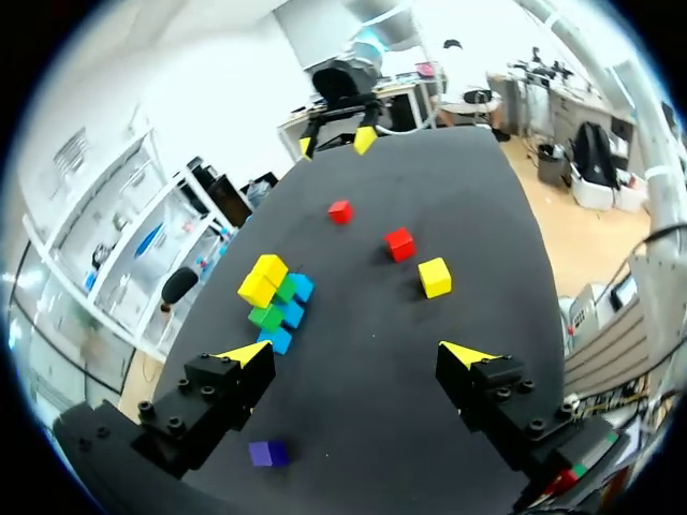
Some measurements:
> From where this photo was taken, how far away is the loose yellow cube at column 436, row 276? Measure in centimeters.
Approx. 23.9 cm.
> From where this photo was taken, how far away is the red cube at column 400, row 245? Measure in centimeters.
Approx. 29.1 cm.
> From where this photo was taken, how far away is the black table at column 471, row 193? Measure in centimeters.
Approx. 34.7 cm.
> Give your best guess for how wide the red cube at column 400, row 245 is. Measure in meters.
Approx. 0.036 m.
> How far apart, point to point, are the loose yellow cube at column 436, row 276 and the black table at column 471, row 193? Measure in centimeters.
Approx. 20.9 cm.
